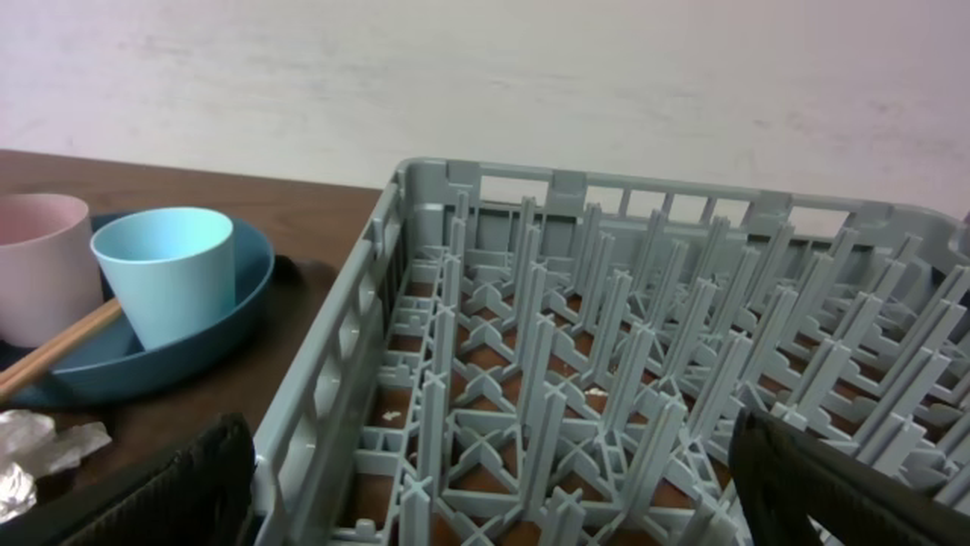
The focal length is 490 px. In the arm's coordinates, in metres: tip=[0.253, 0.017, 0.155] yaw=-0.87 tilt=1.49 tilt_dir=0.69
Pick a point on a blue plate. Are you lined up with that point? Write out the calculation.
Blue plate: at (109, 372)
Going straight down, the gripper lands: below the picture
Error right in the picture ≈ -0.194 m
Error up in the picture ≈ 0.135 m
Picture right, in the arm's axes = (cos(yaw), sin(yaw)) = (cos(-0.87), sin(-0.87)) = (0.645, -0.764)
Picture up, in the arm's axes = (-sin(yaw), cos(yaw)) = (0.764, 0.645)
Move = error right × picture right + error up × picture up = -0.194 × (0.645, -0.764) + 0.135 × (0.764, 0.645) = (-0.022, 0.235) m
New position = tip + move = (0.253, 0.017) + (-0.022, 0.235) = (0.231, 0.252) m
Length of the move = √((-0.022)² + 0.235²) = 0.236 m
Lined up (within 0.02 m)? 0.236 ≥ 0.02, so no
